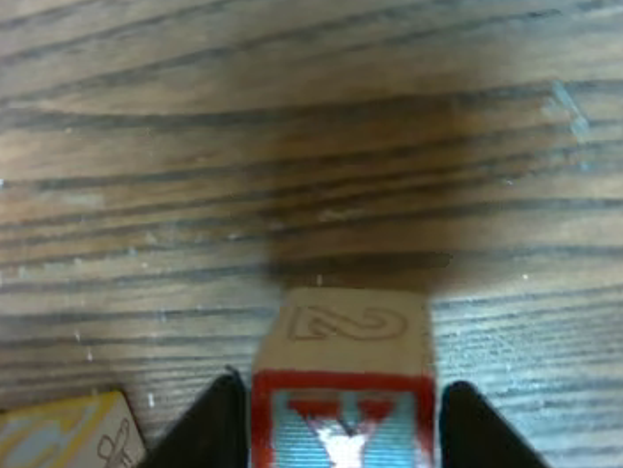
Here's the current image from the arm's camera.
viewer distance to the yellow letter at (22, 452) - 0.122 m.
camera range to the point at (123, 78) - 0.112 m.
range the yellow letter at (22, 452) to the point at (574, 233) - 0.118 m.
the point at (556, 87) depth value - 0.100 m.
